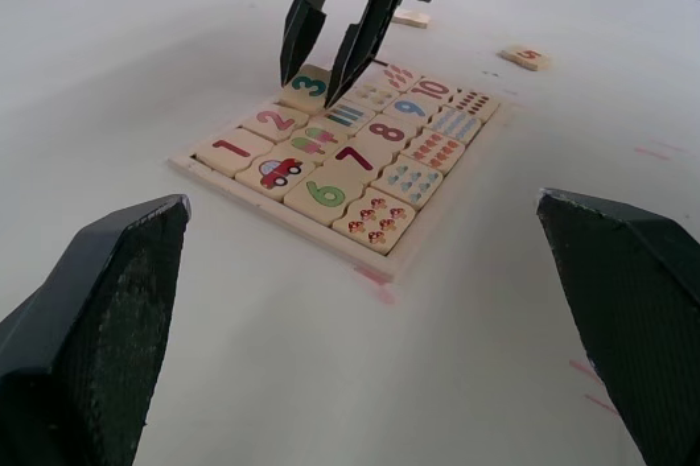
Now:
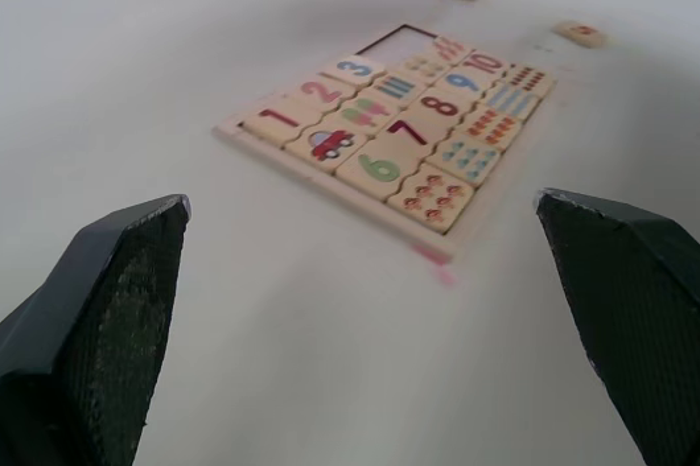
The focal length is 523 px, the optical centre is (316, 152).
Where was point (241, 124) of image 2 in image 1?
[194, 156]
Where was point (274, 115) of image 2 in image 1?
[226, 146]
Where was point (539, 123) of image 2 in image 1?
[482, 145]
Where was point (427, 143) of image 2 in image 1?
[373, 168]
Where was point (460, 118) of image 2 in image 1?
[406, 142]
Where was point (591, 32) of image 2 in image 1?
[536, 56]
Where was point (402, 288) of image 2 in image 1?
[343, 308]
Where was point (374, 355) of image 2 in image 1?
[314, 374]
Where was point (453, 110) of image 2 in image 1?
[400, 135]
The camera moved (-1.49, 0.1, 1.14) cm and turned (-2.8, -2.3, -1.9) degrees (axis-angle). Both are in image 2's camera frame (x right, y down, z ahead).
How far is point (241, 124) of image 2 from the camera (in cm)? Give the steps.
In image 1: (194, 156)
Lens distortion: small
With the camera's turn undone = (194, 156) rotated by (2.8, 2.3, 1.9) degrees = (216, 127)
Shift in x = 216 − 241 = -25 px
Pixels from centre = 216 − 316 = -100 px
Depth = (focal length × move right − pixels from centre × move ahead) ÷ shift = (523 × (-1.49) − (-100) × 1.14) ÷ (-25) = (-779.27 − (-114)) ÷ (-25) = -665.27 ÷ (-25) = 26.6 cm
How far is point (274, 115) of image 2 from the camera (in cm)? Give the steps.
In image 1: (226, 146)
Lens distortion: small
With the camera's turn undone = (226, 146) rotated by (2.8, 2.3, 1.9) degrees = (248, 118)
Shift in x = 248 − 274 = -26 px
Pixels from centre = 248 − 316 = -68 px
Depth = (focal length × move right − pixels from centre × move ahead) ÷ shift = (523 × (-1.49) − (-68) × 1.14) ÷ (-26) = (-779.27 − (-77.52)) ÷ (-26) = -701.75 ÷ (-26) = 27.0 cm
